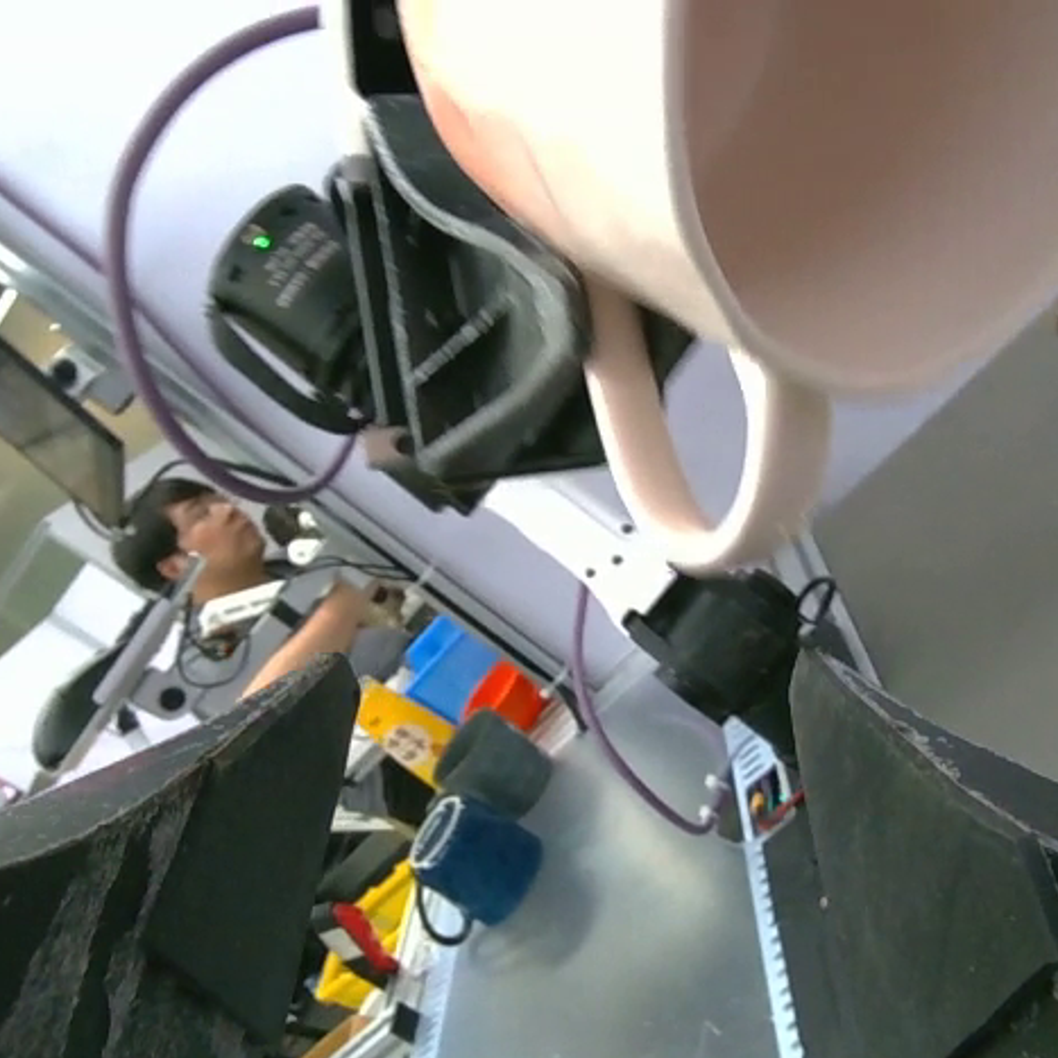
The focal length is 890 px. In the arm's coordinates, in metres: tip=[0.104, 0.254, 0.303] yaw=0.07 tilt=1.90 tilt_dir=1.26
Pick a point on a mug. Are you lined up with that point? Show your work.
Mug: pixel (850, 191)
Where the gripper would land if it went straight down: right of the picture
Gap right in the picture ~ 0.086 m (measured in the arm's xy plane; from this camera angle, the point appears left of the landing spot)
Gap up in the picture ~ 0.025 m
Picture right, in the arm's axes = (cos(yaw), sin(yaw)) = (cos(0.07), sin(0.07)) = (0.998, 0.070)
Picture up, in the arm's axes = (-sin(yaw), cos(yaw)) = (-0.070, 0.998)
Move = gap right * picture right + gap up * picture up = 0.086 * (0.998, 0.070) + 0.025 * (-0.070, 0.998) = (0.084, 0.031) m
Goal = tip + move = (0.104, 0.254) + (0.084, 0.031) = (0.188, 0.285) m
Distance to move = sqrt(0.084**2 + 0.031**2) = 0.090 m
Lined up (within 0.02 m)? 0.090 >= 0.02, so no
